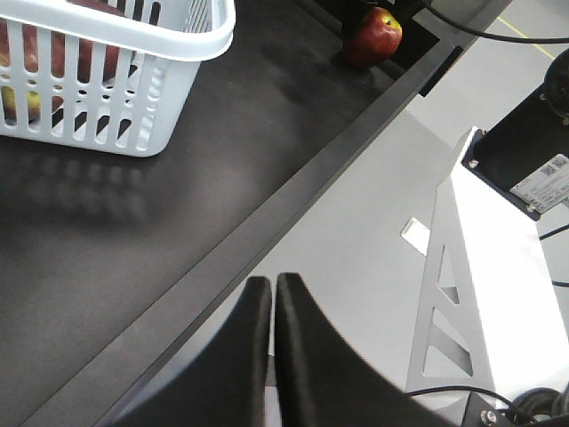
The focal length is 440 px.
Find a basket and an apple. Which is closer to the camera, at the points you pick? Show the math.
Basket: at (121, 111), depth ≈ 33.2 cm
Apple: at (376, 39), depth ≈ 59.7 cm
Comparison: 33.2 < 59.7
Closer: basket
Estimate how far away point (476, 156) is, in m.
0.451
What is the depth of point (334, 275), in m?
1.338
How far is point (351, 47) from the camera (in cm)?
62.0
